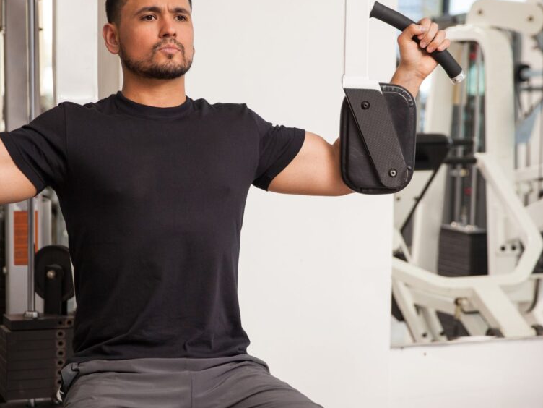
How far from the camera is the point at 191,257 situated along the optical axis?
5.19ft

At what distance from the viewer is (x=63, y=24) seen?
2.17m

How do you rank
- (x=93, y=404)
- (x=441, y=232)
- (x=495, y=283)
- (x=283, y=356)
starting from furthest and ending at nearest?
(x=441, y=232) > (x=495, y=283) > (x=283, y=356) > (x=93, y=404)

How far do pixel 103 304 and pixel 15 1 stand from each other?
3.98ft

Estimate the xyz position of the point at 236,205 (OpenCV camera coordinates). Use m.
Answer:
(-0.06, 0.00, 1.65)

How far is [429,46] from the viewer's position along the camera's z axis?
165 centimetres

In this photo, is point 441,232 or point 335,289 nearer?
point 335,289

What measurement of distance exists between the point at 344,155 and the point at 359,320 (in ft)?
3.09

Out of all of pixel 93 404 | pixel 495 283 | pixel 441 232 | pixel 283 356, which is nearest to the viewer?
pixel 93 404

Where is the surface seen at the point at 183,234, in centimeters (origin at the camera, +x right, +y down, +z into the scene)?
(-15, 5, 157)

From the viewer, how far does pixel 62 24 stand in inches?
85.5

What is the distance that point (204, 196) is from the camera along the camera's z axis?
160 cm

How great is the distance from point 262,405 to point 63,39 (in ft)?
3.60

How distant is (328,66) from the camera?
7.84 feet

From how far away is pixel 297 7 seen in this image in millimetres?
2338

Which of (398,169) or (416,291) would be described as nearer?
(398,169)

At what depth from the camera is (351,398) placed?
2514 millimetres

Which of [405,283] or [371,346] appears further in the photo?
[405,283]

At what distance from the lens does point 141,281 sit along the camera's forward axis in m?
1.56

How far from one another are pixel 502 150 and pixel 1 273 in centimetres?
227

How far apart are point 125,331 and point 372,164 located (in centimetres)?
54

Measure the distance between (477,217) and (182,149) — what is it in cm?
310

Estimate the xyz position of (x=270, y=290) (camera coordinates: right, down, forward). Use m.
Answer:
(0.00, 0.23, 2.40)
